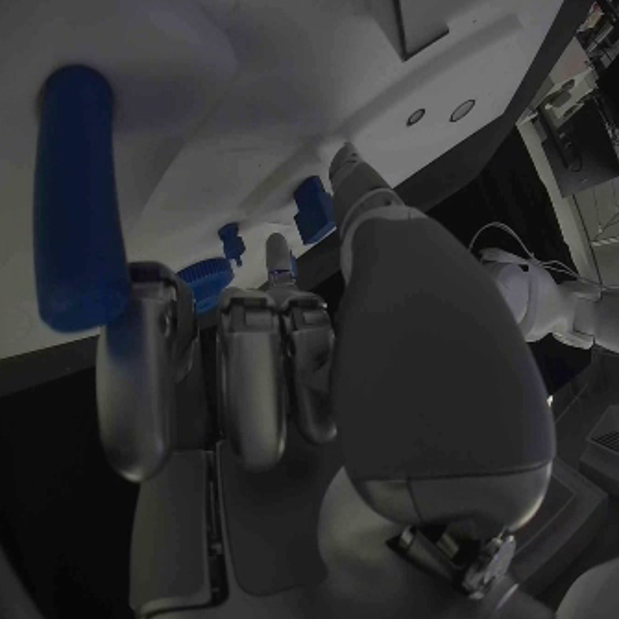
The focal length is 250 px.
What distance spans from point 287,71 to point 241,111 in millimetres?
20

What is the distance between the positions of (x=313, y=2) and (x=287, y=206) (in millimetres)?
103

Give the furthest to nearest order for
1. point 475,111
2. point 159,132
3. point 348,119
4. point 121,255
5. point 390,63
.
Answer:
point 475,111, point 348,119, point 390,63, point 159,132, point 121,255

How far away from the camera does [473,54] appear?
77 mm

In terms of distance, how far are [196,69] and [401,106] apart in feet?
0.329

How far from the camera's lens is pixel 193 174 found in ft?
0.307

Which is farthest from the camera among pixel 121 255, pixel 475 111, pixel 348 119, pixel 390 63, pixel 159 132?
pixel 475 111

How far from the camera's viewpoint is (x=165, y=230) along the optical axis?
11.8cm

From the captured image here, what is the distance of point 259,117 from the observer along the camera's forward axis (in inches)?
3.27

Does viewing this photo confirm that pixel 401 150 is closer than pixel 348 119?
No

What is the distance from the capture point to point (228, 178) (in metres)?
0.109

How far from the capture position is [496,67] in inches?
3.60

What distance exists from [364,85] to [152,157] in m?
0.089

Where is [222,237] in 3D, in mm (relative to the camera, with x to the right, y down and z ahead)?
(-57, -36, 153)

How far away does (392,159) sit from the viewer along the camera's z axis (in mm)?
167

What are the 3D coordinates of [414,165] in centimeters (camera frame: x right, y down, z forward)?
(10.1, -11.0, 20.6)

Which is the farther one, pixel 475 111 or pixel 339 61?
pixel 475 111

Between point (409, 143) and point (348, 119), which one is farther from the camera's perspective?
point (409, 143)

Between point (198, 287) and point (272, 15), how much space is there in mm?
156

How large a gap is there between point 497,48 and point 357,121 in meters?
0.088

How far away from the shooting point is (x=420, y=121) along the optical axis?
0.123 metres

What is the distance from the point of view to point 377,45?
0.226 ft

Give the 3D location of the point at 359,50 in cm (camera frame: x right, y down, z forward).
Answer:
(1.6, -7.6, 6.9)
